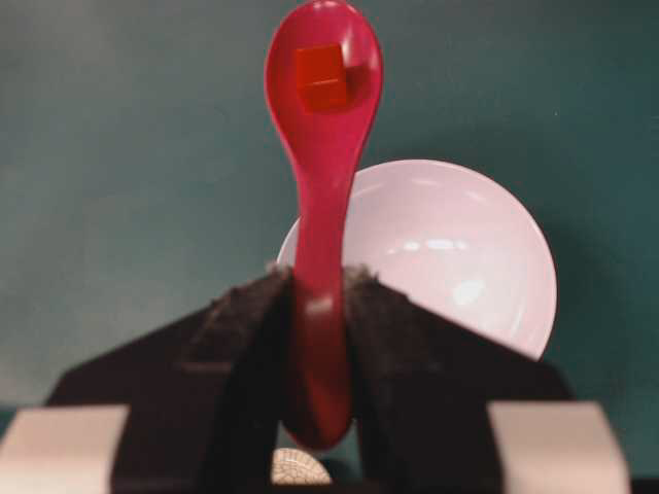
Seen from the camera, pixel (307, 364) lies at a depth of 5.8 in.
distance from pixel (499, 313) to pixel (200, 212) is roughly 8.8 in
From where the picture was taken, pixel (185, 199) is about 19.1 in away.
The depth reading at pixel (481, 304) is 15.4 in.
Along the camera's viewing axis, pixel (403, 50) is 19.2 in out.
